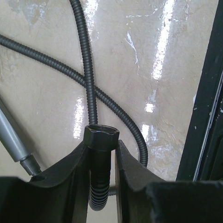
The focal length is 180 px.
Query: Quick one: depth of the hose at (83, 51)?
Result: Around 26.1 centimetres.
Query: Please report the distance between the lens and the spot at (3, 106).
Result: Roughly 27.9 centimetres.
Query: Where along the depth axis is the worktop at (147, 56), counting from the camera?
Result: It's 27.5 centimetres away.
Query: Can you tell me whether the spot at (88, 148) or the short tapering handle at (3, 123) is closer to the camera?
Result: The spot at (88, 148) is the nearer one.
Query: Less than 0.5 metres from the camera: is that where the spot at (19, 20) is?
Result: Yes.
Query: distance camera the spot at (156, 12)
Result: Estimated at 26.2 centimetres.
